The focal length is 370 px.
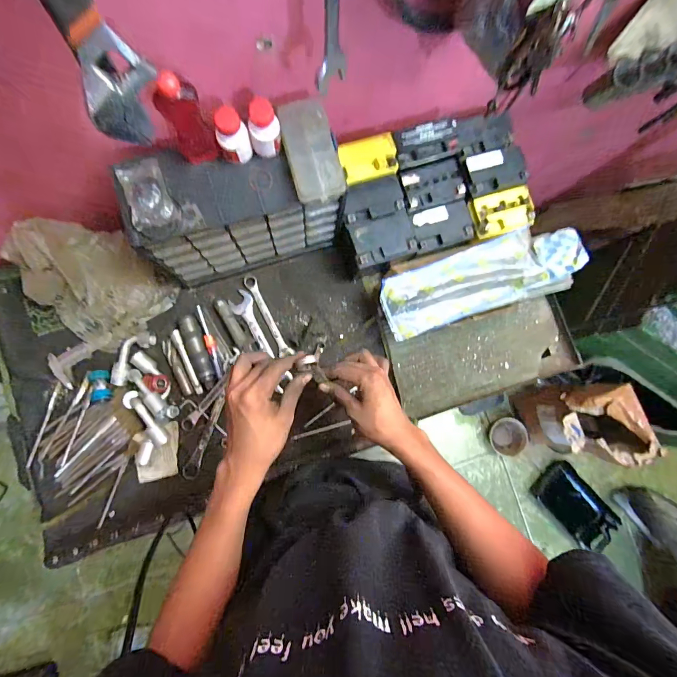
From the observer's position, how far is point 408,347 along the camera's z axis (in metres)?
0.70

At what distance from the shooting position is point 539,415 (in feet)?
4.25

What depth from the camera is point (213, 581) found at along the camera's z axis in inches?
15.14

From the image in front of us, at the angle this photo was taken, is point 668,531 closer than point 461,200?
No

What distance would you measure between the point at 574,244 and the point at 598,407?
64.4 cm

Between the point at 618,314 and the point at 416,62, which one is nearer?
the point at 416,62

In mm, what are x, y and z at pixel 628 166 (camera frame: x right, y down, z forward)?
(1146, -682, 1460)

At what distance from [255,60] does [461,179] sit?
1.233ft

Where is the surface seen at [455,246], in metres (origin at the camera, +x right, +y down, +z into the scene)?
(0.210, -0.165, 0.663)

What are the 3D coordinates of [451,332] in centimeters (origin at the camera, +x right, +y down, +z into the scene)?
(21.8, -1.1, 71.4)

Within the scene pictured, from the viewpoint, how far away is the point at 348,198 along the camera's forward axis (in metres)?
0.61

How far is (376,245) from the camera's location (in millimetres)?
619

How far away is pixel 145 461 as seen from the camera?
0.61m

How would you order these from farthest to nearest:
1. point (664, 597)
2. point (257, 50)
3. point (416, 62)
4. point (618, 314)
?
point (664, 597) > point (618, 314) > point (416, 62) > point (257, 50)

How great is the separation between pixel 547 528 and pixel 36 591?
1.78 m

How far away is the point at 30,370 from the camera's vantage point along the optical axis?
26.93 inches

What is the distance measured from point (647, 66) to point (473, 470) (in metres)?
1.26

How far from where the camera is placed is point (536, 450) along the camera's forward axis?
1.39m

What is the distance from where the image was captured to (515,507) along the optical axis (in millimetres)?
1376

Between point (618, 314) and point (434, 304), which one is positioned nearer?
point (434, 304)

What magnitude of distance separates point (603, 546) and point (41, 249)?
1.82 m

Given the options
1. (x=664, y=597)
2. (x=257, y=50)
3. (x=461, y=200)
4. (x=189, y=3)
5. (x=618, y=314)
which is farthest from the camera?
(x=664, y=597)

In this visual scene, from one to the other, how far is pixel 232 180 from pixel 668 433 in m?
1.56
